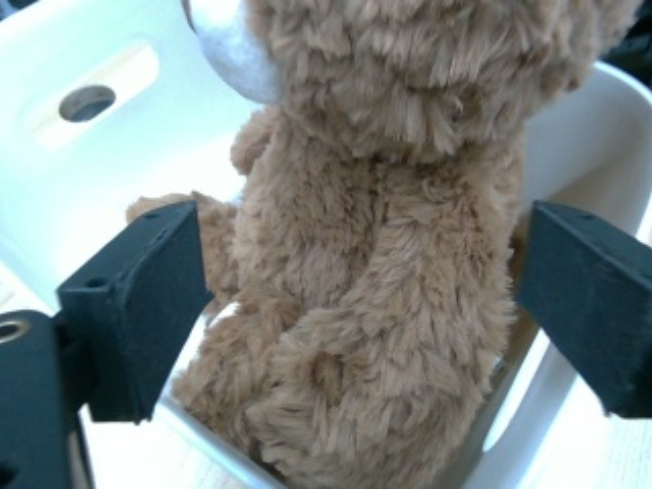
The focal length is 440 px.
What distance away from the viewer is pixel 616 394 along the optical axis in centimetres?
7.7

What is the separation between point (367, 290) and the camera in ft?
0.421

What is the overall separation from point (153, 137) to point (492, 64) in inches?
9.61

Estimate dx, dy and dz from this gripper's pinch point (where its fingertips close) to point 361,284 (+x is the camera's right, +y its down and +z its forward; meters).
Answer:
(0.003, 0.016, 0.023)

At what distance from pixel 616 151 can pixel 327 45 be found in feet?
0.431

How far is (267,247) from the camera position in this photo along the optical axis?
0.177 meters

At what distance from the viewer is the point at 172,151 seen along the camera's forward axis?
0.992 ft

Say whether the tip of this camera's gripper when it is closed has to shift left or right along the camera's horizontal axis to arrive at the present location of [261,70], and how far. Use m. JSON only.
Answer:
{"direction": "left", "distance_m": 0.025}

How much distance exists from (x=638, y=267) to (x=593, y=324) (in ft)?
0.047

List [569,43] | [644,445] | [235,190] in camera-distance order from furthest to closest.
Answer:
1. [235,190]
2. [644,445]
3. [569,43]

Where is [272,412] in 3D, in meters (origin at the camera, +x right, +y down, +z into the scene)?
(-0.015, 0.048, 0.126)

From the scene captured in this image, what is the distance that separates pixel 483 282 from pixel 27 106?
23.0cm

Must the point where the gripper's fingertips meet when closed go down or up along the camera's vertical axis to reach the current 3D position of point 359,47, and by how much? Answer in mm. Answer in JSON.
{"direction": "up", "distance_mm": 40}

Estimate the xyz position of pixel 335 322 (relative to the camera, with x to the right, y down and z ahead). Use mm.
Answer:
(3, 23, 130)

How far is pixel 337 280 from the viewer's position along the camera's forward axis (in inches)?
6.04

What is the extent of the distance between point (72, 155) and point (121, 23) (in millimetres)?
77

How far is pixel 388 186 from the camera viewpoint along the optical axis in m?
0.137

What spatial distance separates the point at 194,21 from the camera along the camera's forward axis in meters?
0.125

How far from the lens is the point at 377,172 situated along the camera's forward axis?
13.9cm

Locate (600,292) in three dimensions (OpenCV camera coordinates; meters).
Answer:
(0.051, 0.009, 0.081)

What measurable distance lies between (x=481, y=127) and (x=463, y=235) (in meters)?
0.031

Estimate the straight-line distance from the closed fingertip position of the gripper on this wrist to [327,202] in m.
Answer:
0.047

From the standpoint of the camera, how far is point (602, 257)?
8.0 centimetres

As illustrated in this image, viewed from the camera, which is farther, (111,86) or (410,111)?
(111,86)

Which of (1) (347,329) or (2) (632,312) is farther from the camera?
(1) (347,329)

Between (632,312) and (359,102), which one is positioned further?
(359,102)

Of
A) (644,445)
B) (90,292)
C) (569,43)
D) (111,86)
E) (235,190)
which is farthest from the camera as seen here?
(111,86)
